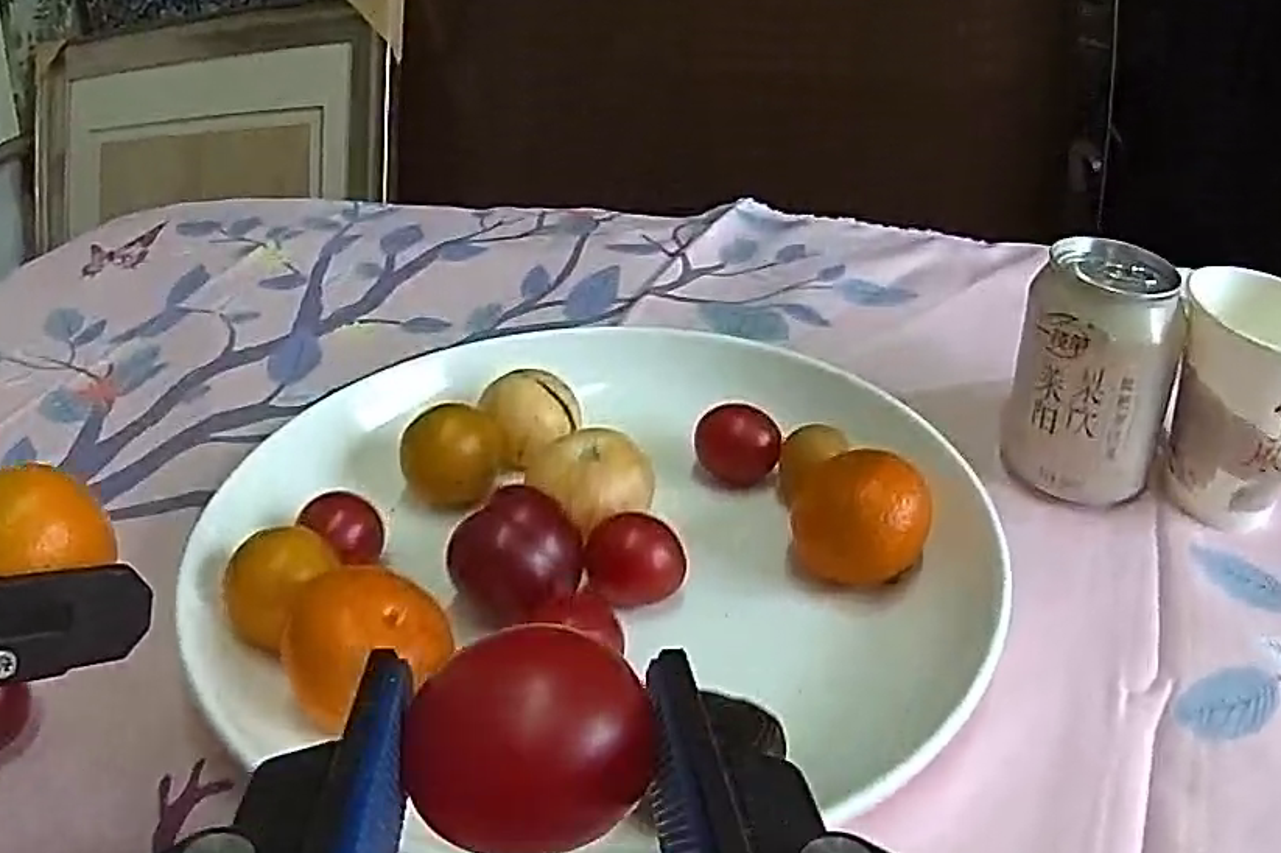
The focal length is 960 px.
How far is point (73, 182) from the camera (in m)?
1.333
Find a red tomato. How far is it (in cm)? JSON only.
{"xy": [528, 741], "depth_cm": 10.5}
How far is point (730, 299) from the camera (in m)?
0.477
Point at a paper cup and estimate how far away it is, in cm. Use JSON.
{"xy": [1264, 349], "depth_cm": 25.2}
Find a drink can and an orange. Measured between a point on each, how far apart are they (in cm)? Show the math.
Drink can: at (1099, 355), depth ≈ 29.2 cm
Orange: at (866, 503), depth ≈ 27.6 cm
Difference across the image ≈ 10.9 cm
Depth difference = 29.2 - 27.6 = 1.6 cm
Straight-line distance = √(difference across the image² + depth difference²) = √(10.9² + 1.6²) = 11.0 cm
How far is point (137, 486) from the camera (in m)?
0.382
